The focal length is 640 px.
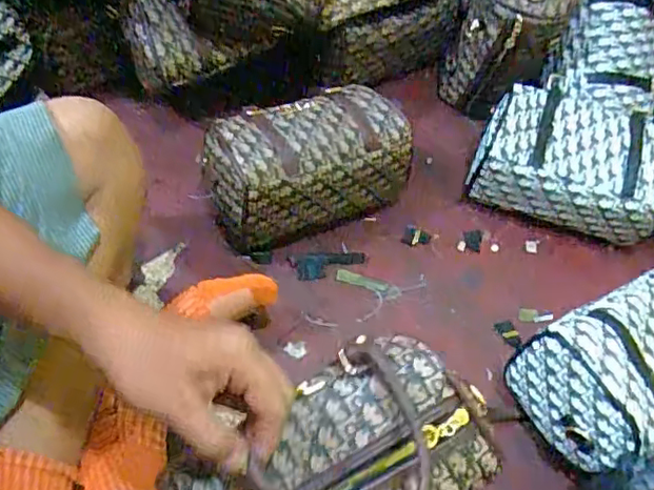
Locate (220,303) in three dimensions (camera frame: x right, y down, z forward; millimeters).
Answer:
(-108, 59, 639)

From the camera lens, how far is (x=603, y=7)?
2.894 ft

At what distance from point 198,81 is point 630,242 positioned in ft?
1.970

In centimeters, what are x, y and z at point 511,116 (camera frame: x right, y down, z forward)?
(22.9, -16.1, 80.5)

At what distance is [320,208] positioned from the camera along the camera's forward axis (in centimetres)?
75.4

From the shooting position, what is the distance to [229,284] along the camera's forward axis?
630 mm

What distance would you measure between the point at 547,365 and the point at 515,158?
0.281 m

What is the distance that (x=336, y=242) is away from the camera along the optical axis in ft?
2.626

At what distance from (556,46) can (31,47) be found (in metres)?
0.701

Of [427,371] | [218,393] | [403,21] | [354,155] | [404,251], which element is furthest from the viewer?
[403,21]

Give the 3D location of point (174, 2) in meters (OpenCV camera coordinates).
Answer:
(-0.192, -0.305, 0.793)

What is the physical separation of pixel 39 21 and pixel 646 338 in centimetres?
78.4

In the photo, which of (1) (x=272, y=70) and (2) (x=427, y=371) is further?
(1) (x=272, y=70)

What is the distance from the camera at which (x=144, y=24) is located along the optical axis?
79.2 centimetres

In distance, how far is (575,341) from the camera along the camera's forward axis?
590 mm

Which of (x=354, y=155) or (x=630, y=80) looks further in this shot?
(x=630, y=80)

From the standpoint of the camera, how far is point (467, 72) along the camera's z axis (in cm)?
98.3

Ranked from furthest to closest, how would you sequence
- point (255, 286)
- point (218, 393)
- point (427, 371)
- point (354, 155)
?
point (354, 155) → point (255, 286) → point (427, 371) → point (218, 393)

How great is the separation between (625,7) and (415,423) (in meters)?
0.728

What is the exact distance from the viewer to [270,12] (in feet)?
2.642

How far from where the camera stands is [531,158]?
30.99 inches

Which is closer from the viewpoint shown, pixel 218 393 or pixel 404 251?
pixel 218 393

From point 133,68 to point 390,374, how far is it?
23.46 inches
